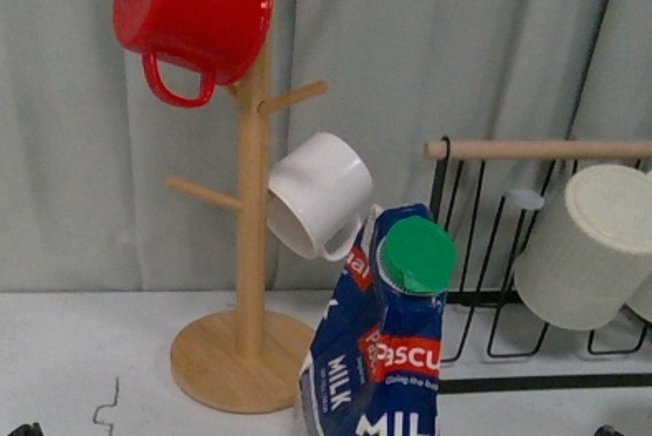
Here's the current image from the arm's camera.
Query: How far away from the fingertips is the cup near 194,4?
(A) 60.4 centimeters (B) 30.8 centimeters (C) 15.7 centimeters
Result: (B)
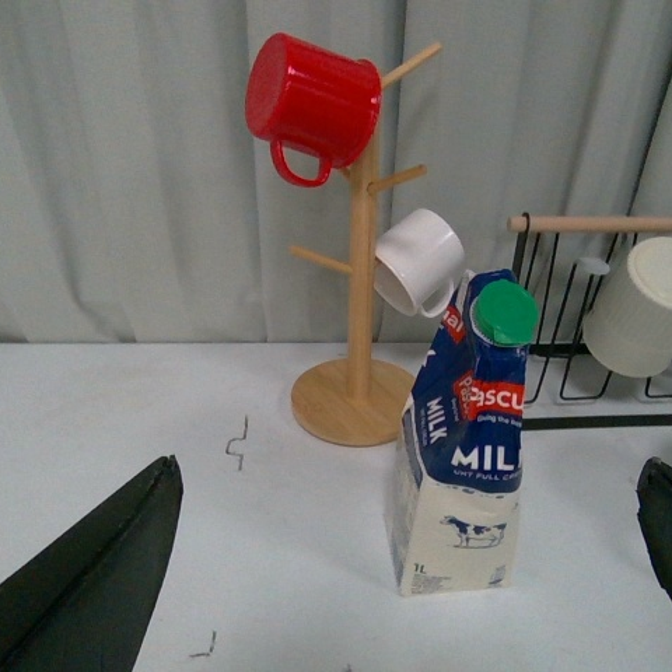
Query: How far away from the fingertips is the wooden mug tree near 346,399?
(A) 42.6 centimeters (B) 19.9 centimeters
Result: (A)
